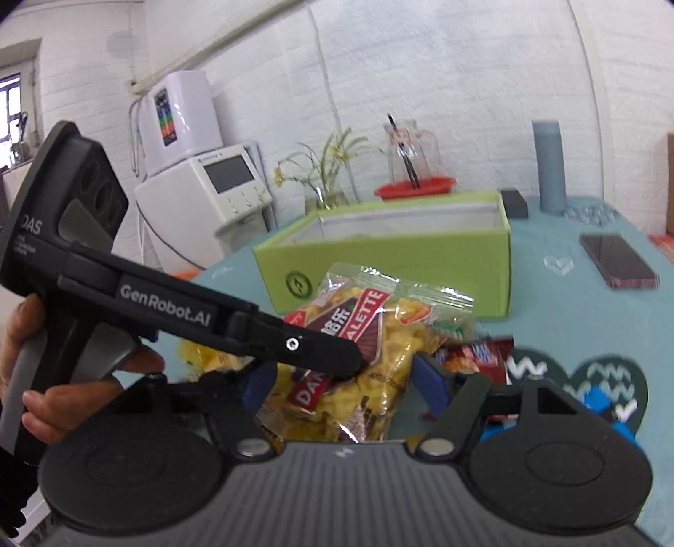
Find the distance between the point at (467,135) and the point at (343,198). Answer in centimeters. 34.3 centimeters.
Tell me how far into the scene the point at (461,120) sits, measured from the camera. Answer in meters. 0.631 meters.
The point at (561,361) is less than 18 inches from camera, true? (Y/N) Y.
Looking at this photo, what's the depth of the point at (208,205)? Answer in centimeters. 77.4 centimeters.
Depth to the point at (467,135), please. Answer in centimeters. 64.3 centimeters.
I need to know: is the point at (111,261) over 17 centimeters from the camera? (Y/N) N.
